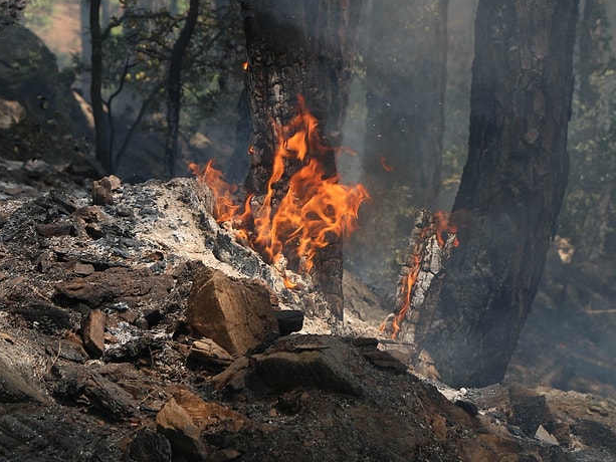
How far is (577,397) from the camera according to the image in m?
10.1

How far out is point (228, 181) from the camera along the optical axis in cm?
1612

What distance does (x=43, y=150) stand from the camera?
514 inches

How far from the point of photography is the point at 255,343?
633 centimetres

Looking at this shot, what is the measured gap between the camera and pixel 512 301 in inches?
448

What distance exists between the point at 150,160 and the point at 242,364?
16.2 meters

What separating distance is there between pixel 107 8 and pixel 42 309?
129 ft

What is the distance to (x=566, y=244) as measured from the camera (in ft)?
64.4

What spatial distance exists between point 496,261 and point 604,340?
743 cm

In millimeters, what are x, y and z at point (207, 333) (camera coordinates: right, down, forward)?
(-875, 897, 6253)

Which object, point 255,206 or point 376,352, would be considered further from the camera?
point 255,206

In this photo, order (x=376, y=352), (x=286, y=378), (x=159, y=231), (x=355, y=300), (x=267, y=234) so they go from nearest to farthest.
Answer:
(x=286, y=378), (x=376, y=352), (x=159, y=231), (x=267, y=234), (x=355, y=300)

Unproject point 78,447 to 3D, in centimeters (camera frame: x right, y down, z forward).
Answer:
(-147, 139, 461)

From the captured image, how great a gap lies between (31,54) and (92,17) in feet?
25.1

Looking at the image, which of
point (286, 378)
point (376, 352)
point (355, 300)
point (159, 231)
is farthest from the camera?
point (355, 300)

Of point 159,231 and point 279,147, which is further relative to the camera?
point 279,147

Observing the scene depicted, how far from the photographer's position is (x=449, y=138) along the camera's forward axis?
84.7 ft

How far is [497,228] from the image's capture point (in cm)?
1120

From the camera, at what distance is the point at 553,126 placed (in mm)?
11305

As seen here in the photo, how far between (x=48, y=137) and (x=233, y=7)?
4.83 metres

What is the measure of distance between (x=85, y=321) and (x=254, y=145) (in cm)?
462

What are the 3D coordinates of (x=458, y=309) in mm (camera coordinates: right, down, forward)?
(2335, 1222, 11167)
